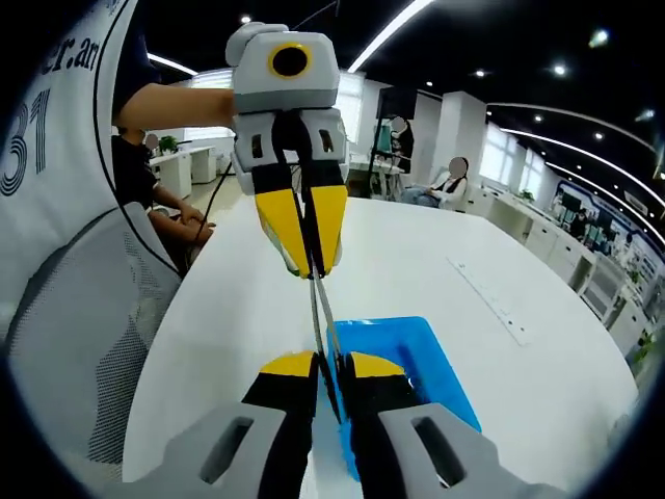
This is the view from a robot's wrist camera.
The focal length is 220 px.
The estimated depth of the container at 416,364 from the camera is 23 centimetres.
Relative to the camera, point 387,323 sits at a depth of 24 centimetres.
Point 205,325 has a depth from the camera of 25 centimetres.
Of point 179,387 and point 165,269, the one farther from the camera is point 165,269.
